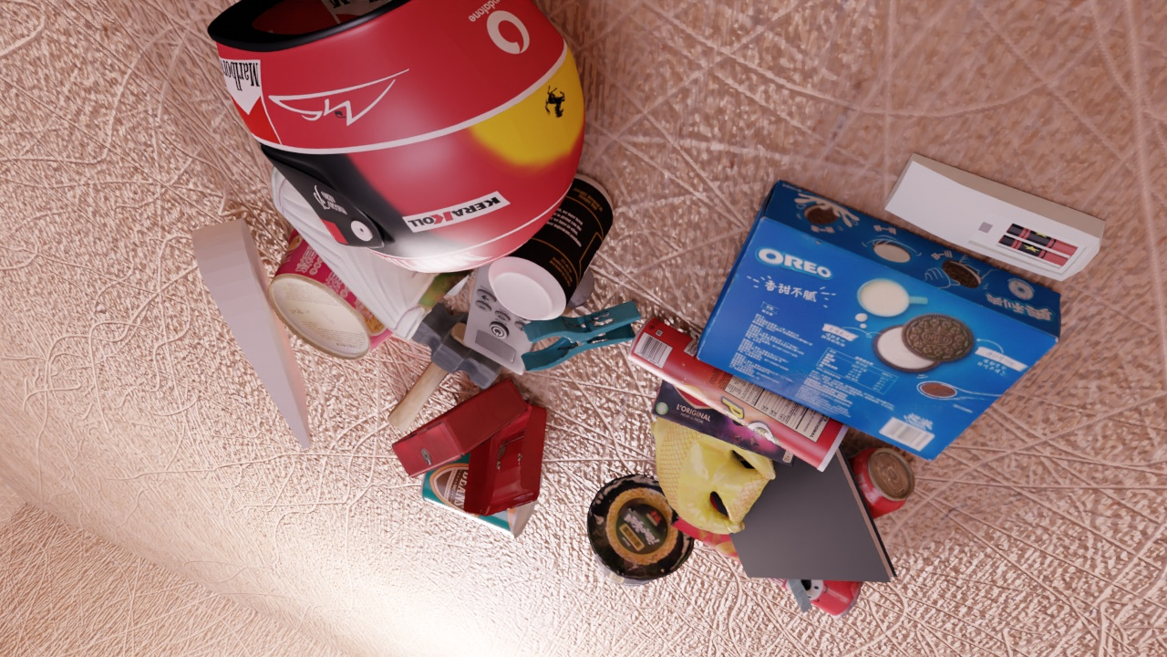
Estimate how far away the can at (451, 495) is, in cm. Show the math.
Opposite edges: (430, 471), (532, 513)
Physical size across the view ~ 15.7 cm
Size in pixels = sqrt((532 - 430)**2 + (513 - 471)**2) = 110 px
Focal length ~ 840 px
Distance from the camera = focal length * physical size / size in pixels = 840 * 15.7 / 110 = 119.9 cm
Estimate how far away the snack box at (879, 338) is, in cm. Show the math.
Opposite edges: (740, 248), (1026, 373)
Physical size across the view ~ 26.4 cm
Size in pixels = sqrt((1026 - 740)**2 + (373 - 248)**2) = 312 px
Distance from the camera = focal length * physical size / size in pixels = 840 * 26.4 / 312 = 71.1 cm
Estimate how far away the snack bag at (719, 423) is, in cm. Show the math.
Opposite edges: (654, 400), (793, 455)
Physical size across the view ~ 15.2 cm
Size in pixels = sqrt((793 - 654)**2 + (455 - 400)**2) = 149 px
Distance from the camera = focal length * physical size / size in pixels = 840 * 15.2 / 149 = 85.7 cm
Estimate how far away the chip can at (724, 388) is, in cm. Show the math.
Opposite edges: (636, 335), (835, 450)
Physical size across the view ~ 22.3 cm
Size in pixels = sqrt((835 - 636)**2 + (450 - 335)**2) = 230 px
Distance from the camera = focal length * physical size / size in pixels = 840 * 22.3 / 230 = 81.4 cm
